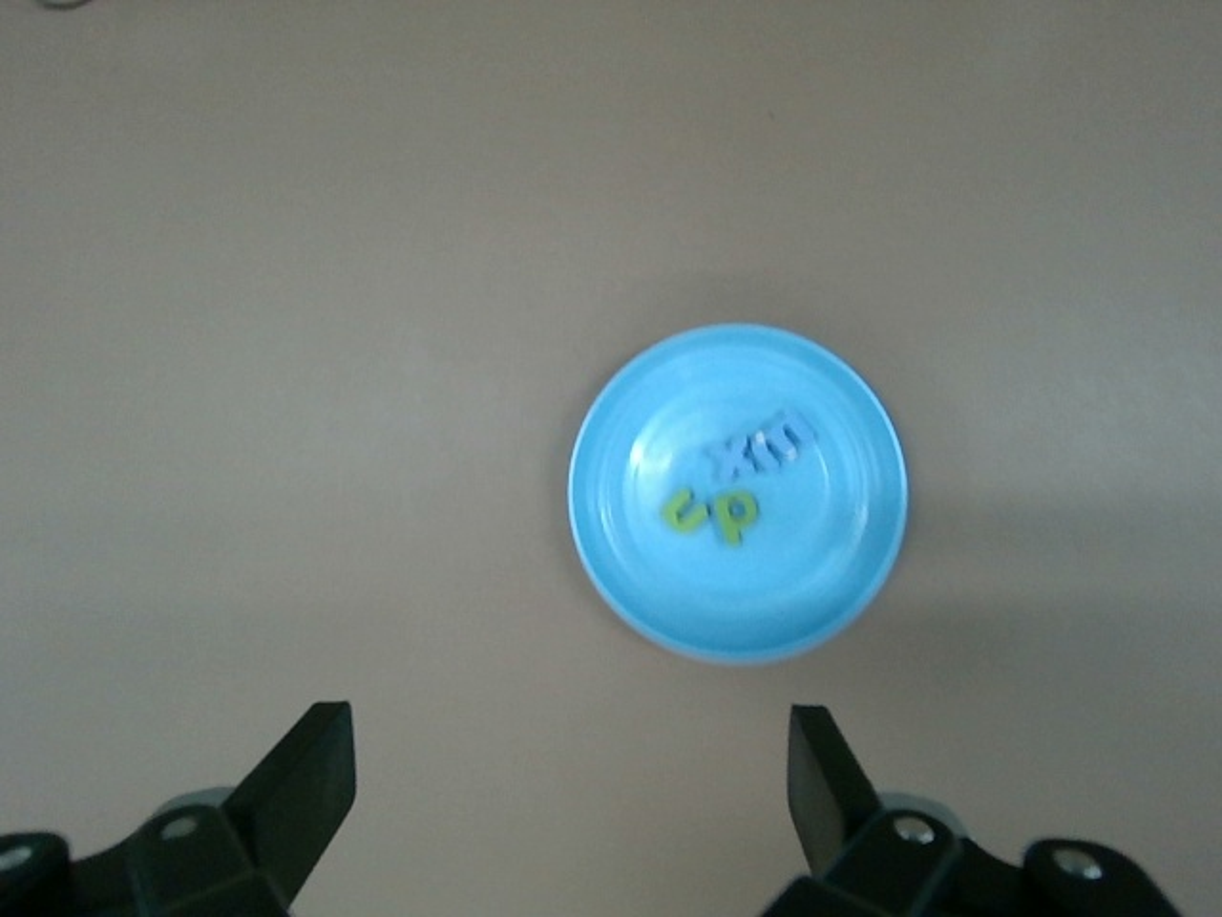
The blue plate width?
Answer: Around 199 millimeters.
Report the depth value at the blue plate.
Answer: Around 457 millimeters.
